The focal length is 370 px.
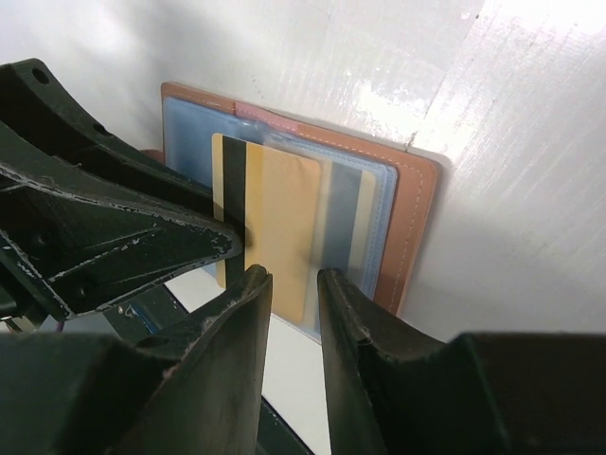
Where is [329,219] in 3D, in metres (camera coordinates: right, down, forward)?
(0.011, -0.002, 0.149)

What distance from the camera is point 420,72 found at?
0.117 metres

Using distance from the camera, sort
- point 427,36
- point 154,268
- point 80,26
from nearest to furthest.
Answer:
point 427,36 < point 154,268 < point 80,26

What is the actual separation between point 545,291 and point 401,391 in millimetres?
93

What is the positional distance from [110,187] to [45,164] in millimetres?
23

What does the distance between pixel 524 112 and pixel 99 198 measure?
0.147 meters

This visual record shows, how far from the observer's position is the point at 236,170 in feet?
0.537

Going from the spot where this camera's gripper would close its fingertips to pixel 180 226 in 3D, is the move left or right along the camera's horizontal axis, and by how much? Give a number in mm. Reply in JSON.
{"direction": "left", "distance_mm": 49}

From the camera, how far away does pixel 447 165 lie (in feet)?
0.394

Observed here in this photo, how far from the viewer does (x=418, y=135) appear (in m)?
0.123

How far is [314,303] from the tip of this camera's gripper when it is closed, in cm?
3.0

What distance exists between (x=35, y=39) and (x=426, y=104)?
1.089 feet

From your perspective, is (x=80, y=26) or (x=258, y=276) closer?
(x=258, y=276)

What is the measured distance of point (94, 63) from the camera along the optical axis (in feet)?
0.813

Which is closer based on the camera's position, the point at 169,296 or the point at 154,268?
the point at 154,268

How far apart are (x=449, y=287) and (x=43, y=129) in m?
0.180

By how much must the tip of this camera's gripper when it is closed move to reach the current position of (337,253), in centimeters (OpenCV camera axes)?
(1.8, -0.7, 0.4)

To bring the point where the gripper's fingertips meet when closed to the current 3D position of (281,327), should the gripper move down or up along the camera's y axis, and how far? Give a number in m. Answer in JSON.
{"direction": "down", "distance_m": 0.038}

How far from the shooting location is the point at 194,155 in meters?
0.195

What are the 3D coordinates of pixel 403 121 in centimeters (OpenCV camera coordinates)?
(3.5, -3.5, 12.5)

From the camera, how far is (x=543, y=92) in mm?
98

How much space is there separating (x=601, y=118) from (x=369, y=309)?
0.248 feet

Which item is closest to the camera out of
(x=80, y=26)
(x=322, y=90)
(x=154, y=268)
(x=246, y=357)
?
(x=246, y=357)

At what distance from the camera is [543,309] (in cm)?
11.5

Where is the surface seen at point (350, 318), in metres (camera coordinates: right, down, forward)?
(0.012, 0.022, 0.087)

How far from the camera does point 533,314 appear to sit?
0.384 ft
